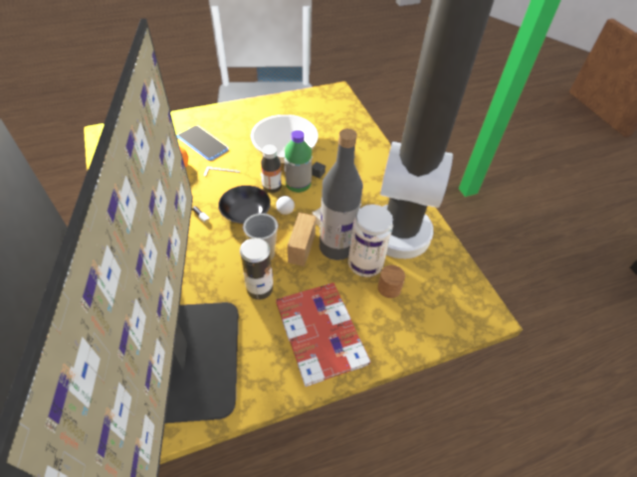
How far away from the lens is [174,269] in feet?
2.31

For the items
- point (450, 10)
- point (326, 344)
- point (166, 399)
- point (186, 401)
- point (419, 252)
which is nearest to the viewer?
point (450, 10)

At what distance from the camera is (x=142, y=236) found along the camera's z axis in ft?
1.81

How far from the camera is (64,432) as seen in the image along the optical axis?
340 mm

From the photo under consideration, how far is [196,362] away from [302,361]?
0.18m

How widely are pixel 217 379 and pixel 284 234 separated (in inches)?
13.77

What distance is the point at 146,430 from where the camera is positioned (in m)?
0.53

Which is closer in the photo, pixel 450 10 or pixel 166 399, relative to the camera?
pixel 450 10

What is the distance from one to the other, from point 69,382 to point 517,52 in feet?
6.30

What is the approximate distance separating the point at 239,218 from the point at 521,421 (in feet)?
4.32

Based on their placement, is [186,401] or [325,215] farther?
[325,215]

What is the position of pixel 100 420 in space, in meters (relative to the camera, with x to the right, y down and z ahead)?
(-0.197, 0.165, 0.405)

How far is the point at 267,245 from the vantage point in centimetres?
80.1

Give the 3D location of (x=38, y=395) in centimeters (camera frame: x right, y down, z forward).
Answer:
(-19.2, 10.7, 30.8)

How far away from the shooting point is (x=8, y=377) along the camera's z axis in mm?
833

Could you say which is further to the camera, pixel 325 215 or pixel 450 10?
pixel 325 215

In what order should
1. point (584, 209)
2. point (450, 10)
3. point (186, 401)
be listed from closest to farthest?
point (450, 10), point (186, 401), point (584, 209)

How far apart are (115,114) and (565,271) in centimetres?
211.0

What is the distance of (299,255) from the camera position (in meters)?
0.92

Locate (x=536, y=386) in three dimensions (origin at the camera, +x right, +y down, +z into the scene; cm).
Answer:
(83.8, 56.7, 172.1)

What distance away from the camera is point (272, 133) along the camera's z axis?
46.56 inches

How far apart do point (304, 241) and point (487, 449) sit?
1.17 meters

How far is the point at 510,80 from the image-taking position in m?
1.84
